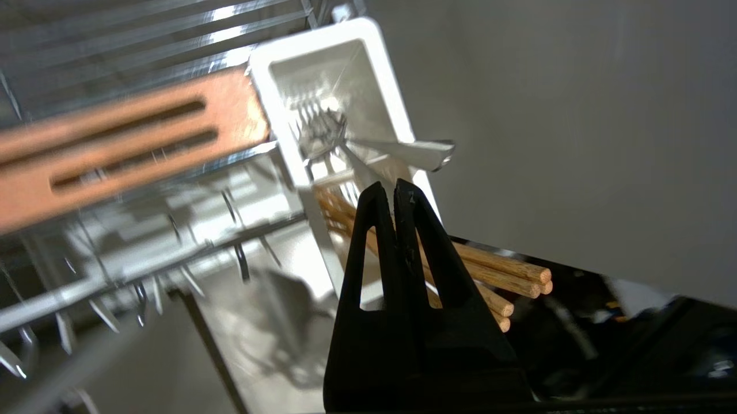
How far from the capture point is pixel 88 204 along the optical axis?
208 mm

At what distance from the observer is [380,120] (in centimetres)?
24.7

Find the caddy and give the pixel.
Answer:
(345, 75)

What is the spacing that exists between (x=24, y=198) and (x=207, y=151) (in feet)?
0.305

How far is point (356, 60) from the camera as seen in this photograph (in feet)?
0.793

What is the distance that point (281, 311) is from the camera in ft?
2.644

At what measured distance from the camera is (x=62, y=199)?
19.8cm

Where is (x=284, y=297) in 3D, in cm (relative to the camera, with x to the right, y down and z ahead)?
(-17.4, 19.5, 81.0)

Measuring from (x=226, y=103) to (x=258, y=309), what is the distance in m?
0.659

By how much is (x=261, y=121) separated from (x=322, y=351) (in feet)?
2.355

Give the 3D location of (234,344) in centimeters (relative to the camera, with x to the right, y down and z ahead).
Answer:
(-27.4, 28.6, 77.9)

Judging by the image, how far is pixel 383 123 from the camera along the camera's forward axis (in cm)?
24.6

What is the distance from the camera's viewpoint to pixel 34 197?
0.641 feet

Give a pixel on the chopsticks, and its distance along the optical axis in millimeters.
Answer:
(501, 271), 198 millimeters

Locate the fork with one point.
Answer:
(403,151)

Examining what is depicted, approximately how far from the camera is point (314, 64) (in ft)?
0.762

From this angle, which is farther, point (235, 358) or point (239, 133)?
point (235, 358)

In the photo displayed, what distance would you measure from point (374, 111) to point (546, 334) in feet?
2.168
